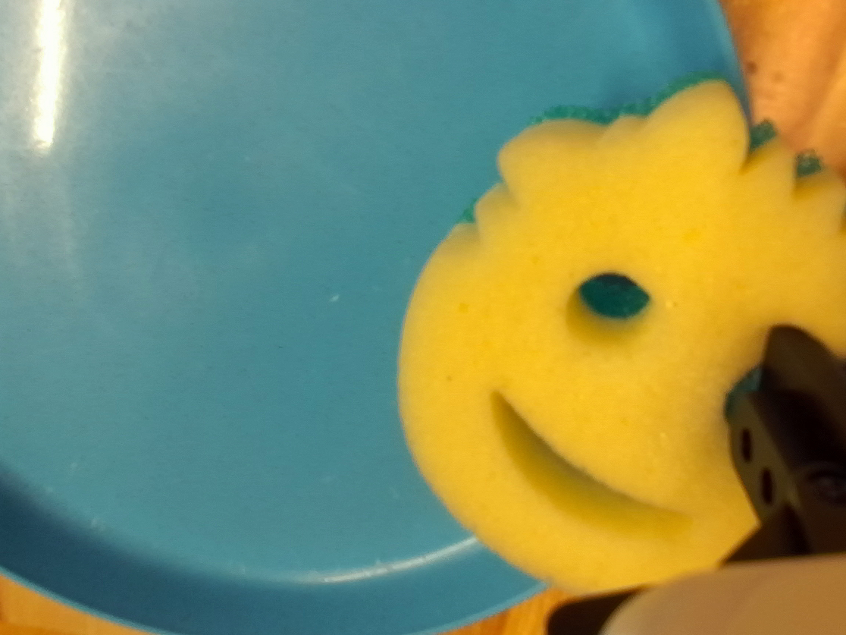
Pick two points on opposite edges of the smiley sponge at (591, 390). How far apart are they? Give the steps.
True size ≈ 9.5 cm
Edges: (485, 542), (765, 142)
Size in pixels = √((765 - 485)² + (542 - 142)²) = 488 px
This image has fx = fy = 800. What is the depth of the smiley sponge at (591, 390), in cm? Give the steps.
Distance from the camera = focal length × true size / size in pixels = 800 × 9.5 / 488 = 15.6 cm
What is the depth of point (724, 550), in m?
0.166
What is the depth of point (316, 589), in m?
0.260
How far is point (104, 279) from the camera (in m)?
0.218
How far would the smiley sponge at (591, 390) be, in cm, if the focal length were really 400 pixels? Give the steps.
Distance from the camera = focal length × true size / size in pixels = 400 × 9.5 / 488 = 7.8 cm
